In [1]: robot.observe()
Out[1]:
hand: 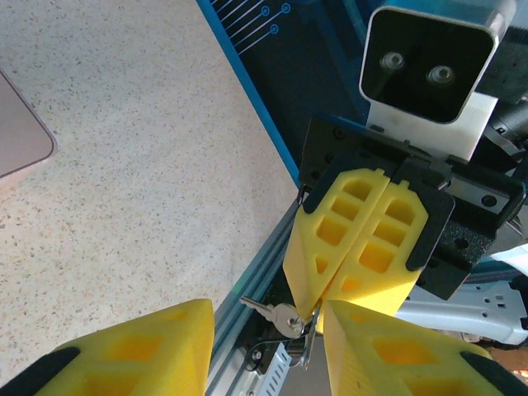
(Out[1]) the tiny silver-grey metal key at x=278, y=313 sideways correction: Right: 1.5 centimeters.
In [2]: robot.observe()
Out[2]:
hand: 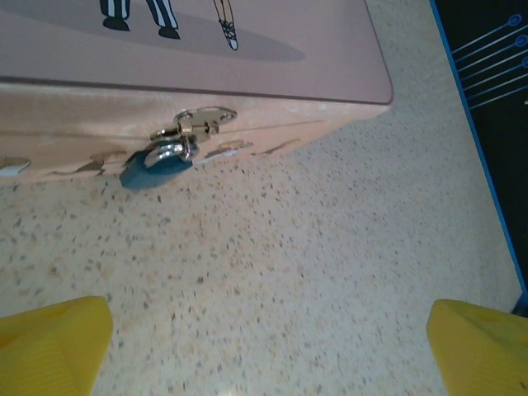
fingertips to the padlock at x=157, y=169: 7.3 centimeters.
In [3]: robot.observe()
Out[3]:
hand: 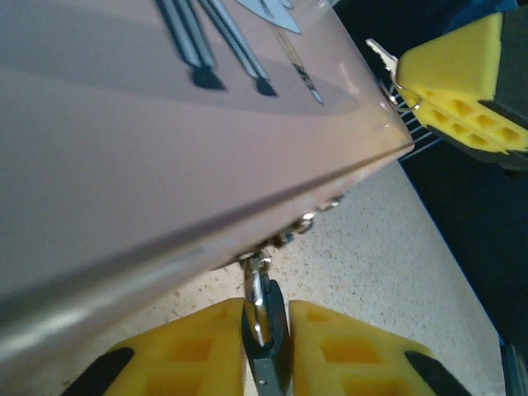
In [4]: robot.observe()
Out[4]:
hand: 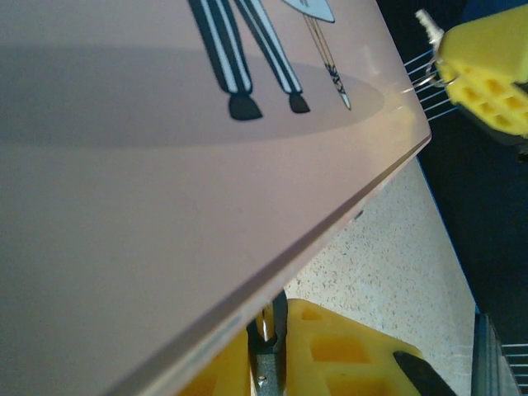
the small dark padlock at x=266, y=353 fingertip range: 2.6 centimeters.
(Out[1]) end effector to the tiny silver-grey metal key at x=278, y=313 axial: 27.7 centimeters.
